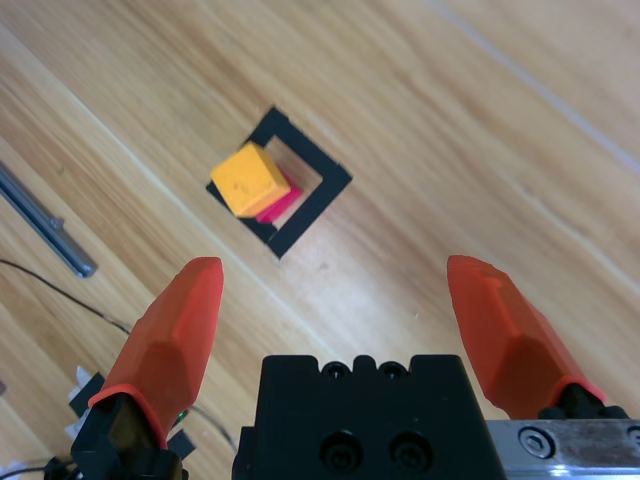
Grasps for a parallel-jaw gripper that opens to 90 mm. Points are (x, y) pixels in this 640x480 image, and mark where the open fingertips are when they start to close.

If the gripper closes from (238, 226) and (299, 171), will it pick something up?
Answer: Yes

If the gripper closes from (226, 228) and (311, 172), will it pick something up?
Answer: Yes

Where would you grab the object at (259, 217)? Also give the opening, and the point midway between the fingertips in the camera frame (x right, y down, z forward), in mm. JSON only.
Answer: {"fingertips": [[237, 147], [272, 225]], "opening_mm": 71, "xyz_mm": [-53, -50, 320]}

